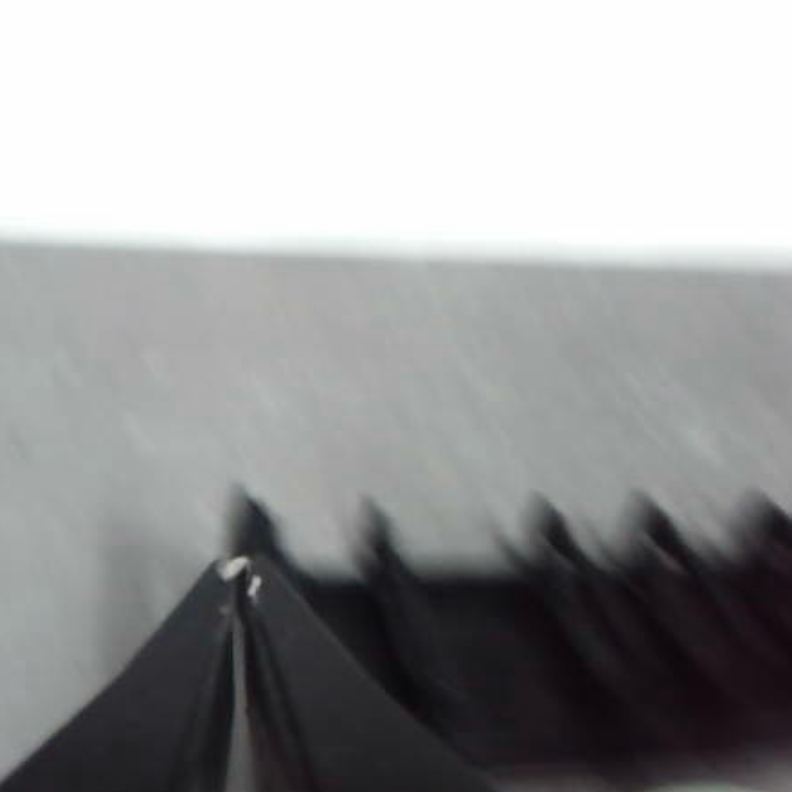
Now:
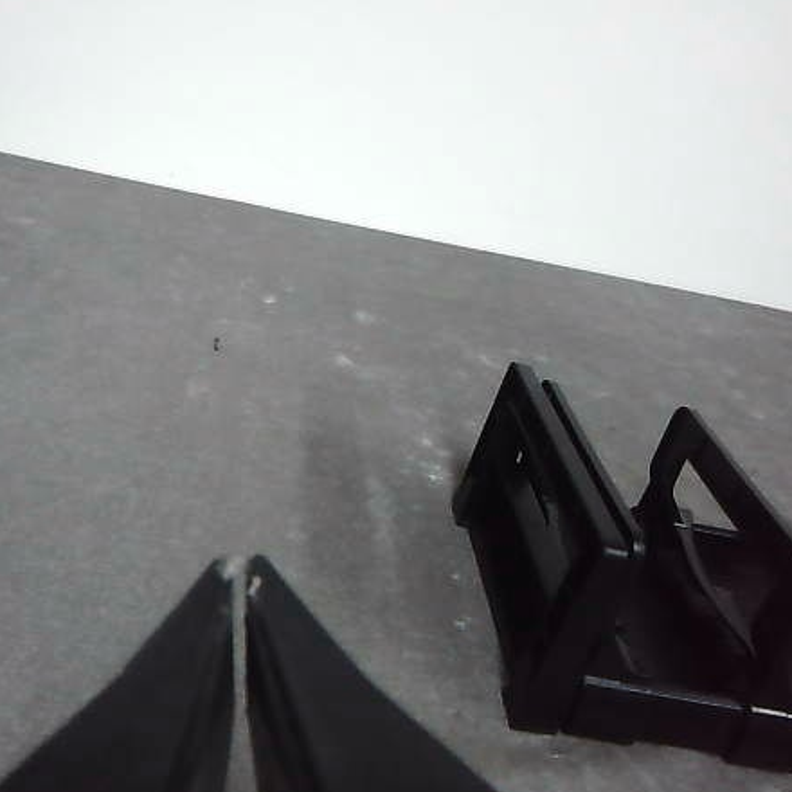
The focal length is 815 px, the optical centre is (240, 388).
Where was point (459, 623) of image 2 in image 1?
hidden
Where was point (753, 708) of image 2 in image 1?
hidden
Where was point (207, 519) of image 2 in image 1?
[11, 651]
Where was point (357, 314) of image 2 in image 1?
[155, 374]
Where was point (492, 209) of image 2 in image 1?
[276, 222]
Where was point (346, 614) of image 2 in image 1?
hidden
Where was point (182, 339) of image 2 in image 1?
out of view
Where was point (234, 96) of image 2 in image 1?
[16, 148]
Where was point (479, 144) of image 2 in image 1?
[254, 168]
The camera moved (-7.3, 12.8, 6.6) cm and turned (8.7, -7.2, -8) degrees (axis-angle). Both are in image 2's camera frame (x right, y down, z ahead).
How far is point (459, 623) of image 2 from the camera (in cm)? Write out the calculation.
Match in image 1: hidden, so can't triangulate
Depth ≈ 31.3 cm
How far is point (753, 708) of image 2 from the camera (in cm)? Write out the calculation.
Match in image 1: hidden, so can't triangulate
Depth ≈ 27.1 cm
